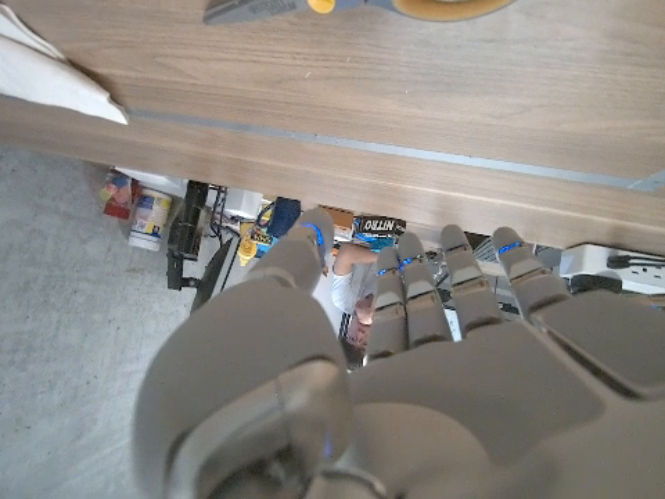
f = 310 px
<question>the point at (x=115, y=338) further than 60 cm from cam
Reply YES or NO.</question>
<answer>YES</answer>
<question>Camera distance of the point at (x=553, y=228)? Answer in a sentence.</question>
<answer>The camera is separated from the point at (x=553, y=228) by 45.3 cm.</answer>
<question>What's the distance between the point at (x=87, y=110) and the point at (x=135, y=83)? Answer in a sentence.</question>
<answer>The straight-line distance between the point at (x=87, y=110) and the point at (x=135, y=83) is 8.9 cm.</answer>
<question>Which object has the greater depth, the point at (x=349, y=72) or the point at (x=87, y=110)? Answer in a sentence.</question>
<answer>Comparing how far the point at (x=349, y=72) and the point at (x=87, y=110) are from the camera, the farther is the point at (x=87, y=110).</answer>
<question>what's the gap in depth from the point at (x=421, y=118) to the point at (x=135, y=83)
Answer in a sentence.</question>
<answer>From the camera, the point at (x=135, y=83) is more distant than the point at (x=421, y=118) by 7.0 cm.</answer>
<question>Work out how far the point at (x=130, y=193) is from the point at (x=349, y=72). Answer in a sentence.</question>
<answer>Measured point to point, the point at (x=130, y=193) and the point at (x=349, y=72) are 107.6 cm apart.</answer>
